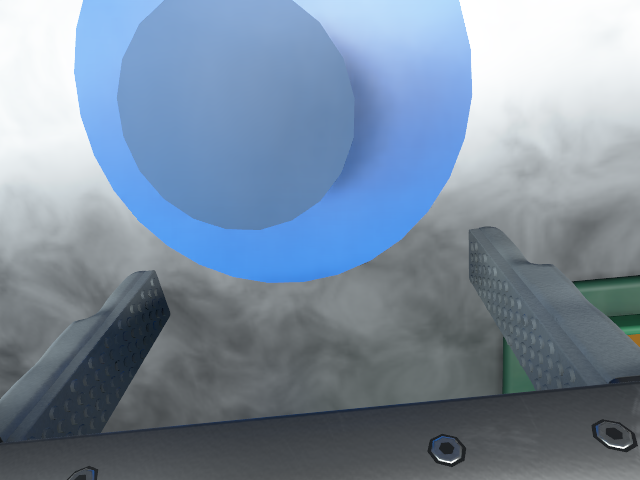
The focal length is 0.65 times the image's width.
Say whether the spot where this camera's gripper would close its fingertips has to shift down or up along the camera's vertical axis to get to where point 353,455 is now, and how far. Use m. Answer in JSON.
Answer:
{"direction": "down", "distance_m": 0.016}

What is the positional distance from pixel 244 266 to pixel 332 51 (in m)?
0.071

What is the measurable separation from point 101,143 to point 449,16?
0.305 ft

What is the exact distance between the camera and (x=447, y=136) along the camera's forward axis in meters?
0.107

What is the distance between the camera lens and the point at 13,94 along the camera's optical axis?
0.943ft

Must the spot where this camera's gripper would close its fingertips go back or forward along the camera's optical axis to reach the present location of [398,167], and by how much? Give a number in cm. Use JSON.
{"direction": "back", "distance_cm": 4.2}

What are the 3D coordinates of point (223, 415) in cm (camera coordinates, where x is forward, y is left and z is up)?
(37.8, 8.6, -15.7)

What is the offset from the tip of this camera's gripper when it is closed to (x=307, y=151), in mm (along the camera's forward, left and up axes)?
(-77, -1, 28)

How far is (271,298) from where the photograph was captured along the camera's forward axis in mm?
332

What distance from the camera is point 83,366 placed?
10.8cm

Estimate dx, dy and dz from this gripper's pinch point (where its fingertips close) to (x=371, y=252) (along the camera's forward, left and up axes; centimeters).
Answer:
(-3.3, -1.8, 0.9)

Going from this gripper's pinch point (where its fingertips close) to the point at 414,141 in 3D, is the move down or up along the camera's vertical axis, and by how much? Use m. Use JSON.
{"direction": "up", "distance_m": 0.037}

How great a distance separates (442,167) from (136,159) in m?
0.073

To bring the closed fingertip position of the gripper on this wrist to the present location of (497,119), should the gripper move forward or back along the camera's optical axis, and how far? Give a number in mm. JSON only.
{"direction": "forward", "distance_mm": 122}

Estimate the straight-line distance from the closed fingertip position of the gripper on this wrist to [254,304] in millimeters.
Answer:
193

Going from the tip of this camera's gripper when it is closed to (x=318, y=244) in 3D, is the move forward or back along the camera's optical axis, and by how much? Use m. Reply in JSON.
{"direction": "back", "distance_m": 0.033}

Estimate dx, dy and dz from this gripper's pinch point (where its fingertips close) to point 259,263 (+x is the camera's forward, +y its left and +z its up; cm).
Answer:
(-3.0, 1.5, 0.5)

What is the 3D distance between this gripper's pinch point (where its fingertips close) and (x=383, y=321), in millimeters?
196

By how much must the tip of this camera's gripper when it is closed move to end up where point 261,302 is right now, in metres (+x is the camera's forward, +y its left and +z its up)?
(0.182, 0.043, -0.037)

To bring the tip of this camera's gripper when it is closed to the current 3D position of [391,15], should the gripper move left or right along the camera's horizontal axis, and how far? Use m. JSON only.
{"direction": "right", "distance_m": 0.020}
